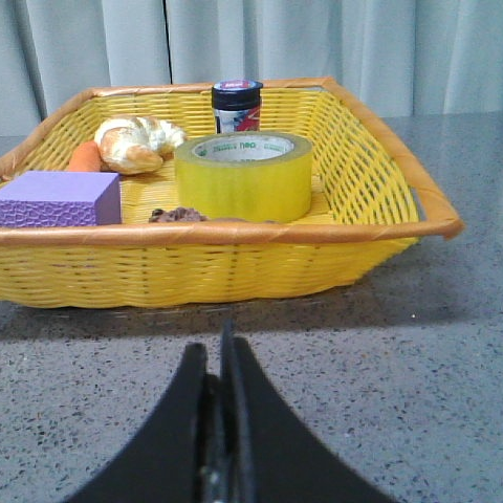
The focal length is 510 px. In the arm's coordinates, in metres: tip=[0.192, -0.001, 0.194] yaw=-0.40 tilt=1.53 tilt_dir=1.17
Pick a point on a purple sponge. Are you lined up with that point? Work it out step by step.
Purple sponge: at (56, 200)
Where the gripper would land, going straight down: below the picture
Offset right in the picture ≈ -0.086 m
Offset up in the picture ≈ 0.171 m
Picture right, in the arm's axes = (cos(yaw), sin(yaw)) = (cos(-0.40), sin(-0.40)) = (0.921, -0.389)
Picture up, in the arm's axes = (-sin(yaw), cos(yaw)) = (0.389, 0.921)
Move = offset right × picture right + offset up × picture up = -0.086 × (0.921, -0.389) + 0.171 × (0.389, 0.921) = (-0.013, 0.191) m
Target = tip + move = (0.192, -0.001) + (-0.013, 0.191) = (0.179, 0.190) m
Length of the move = √((-0.013)² + 0.191²) = 0.191 m
Lined up (within 0.02 m)? 0.191 ≥ 0.02, so no
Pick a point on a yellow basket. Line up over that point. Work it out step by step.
Yellow basket: at (192, 267)
Where the gripper would land, going straight down: below the picture
Offset right in the picture ≈ -0.016 m
Offset up in the picture ≈ 0.144 m
Picture right, in the arm's axes = (cos(yaw), sin(yaw)) = (cos(-0.40), sin(-0.40)) = (0.921, -0.389)
Picture up, in the arm's axes = (-sin(yaw), cos(yaw)) = (0.389, 0.921)
Move = offset right × picture right + offset up × picture up = -0.016 × (0.921, -0.389) + 0.144 × (0.389, 0.921) = (0.041, 0.139) m
Target = tip + move = (0.192, -0.001) + (0.041, 0.139) = (0.233, 0.138) m
Length of the move = √(0.041² + 0.139²) = 0.145 m
Lined up to begin with (within 0.02 m)? 0.145 ≥ 0.02, so no
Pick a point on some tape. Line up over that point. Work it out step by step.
Tape: at (243, 174)
Where the gripper would land, going straight down: below the picture
Offset right in the picture ≈ 0.019 m
Offset up in the picture ≈ 0.261 m
Picture right, in the arm's axes = (cos(yaw), sin(yaw)) = (cos(-0.40), sin(-0.40)) = (0.921, -0.389)
Picture up, in the arm's axes = (-sin(yaw), cos(yaw)) = (0.389, 0.921)
Move = offset right × picture right + offset up × picture up = 0.019 × (0.921, -0.389) + 0.261 × (0.389, 0.921) = (0.119, 0.233) m
Target = tip + move = (0.192, -0.001) + (0.119, 0.233) = (0.311, 0.232) m
Length of the move = √(0.119² + 0.233²) = 0.262 m
Lined up to begin with (within 0.02 m)? 0.262 ≥ 0.02, so no
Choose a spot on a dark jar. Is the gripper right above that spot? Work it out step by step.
Dark jar: at (238, 105)
Where the gripper would land, going straight down: below the picture
Offset right in the picture ≈ 0.024 m
Offset up in the picture ≈ 0.395 m
Picture right, in the arm's axes = (cos(yaw), sin(yaw)) = (cos(-0.40), sin(-0.40)) = (0.921, -0.389)
Picture up, in the arm's axes = (-sin(yaw), cos(yaw)) = (0.389, 0.921)
Move = offset right × picture right + offset up × picture up = 0.024 × (0.921, -0.389) + 0.395 × (0.389, 0.921) = (0.176, 0.354) m
Target = tip + move = (0.192, -0.001) + (0.176, 0.354) = (0.368, 0.353) m
Length of the move = √(0.176² + 0.354²) = 0.395 m
Lined up (within 0.02 m)? 0.395 ≥ 0.02, so no
